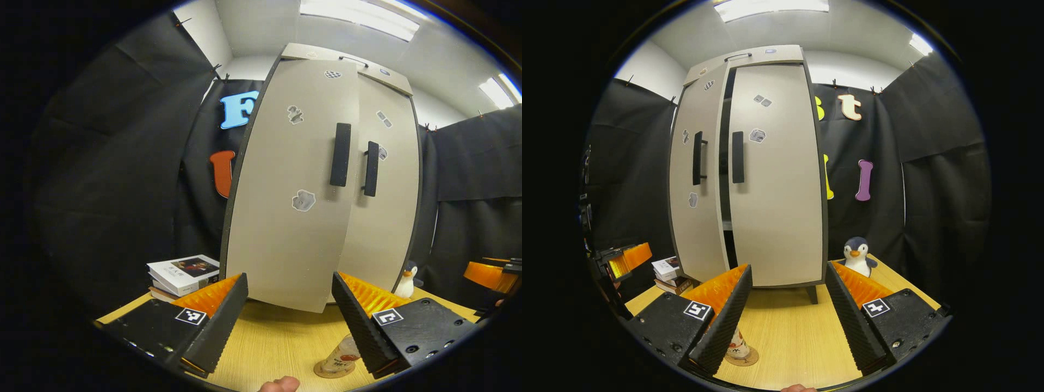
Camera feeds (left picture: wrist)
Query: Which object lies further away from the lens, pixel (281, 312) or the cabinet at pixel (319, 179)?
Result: Pixel (281, 312)
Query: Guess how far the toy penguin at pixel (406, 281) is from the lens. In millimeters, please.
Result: About 452 mm
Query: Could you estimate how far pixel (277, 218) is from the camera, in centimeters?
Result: About 34.5 cm
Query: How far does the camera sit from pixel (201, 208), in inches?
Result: About 38.8 in
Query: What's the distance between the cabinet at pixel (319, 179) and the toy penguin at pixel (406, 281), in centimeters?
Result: About 66.5 cm
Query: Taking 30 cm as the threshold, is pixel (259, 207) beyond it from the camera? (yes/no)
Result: Yes
